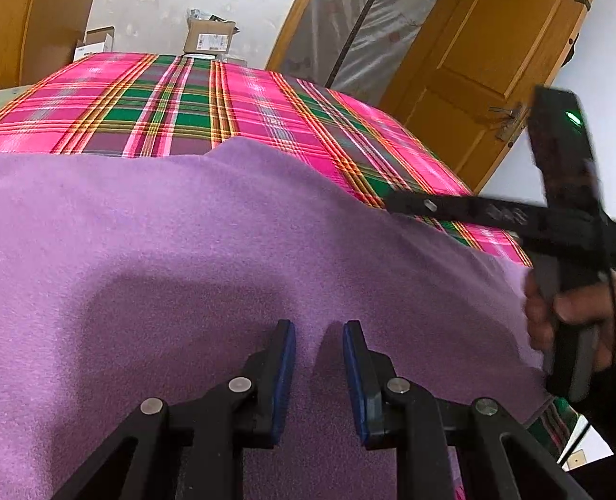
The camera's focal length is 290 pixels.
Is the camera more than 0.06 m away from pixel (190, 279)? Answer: yes
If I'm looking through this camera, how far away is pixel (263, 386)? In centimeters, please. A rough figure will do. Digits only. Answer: 8
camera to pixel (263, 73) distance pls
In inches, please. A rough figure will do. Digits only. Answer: 21
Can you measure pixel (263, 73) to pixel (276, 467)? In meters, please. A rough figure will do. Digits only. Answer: 0.64
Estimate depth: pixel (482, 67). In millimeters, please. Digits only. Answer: 968
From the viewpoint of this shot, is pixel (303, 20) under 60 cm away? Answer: no
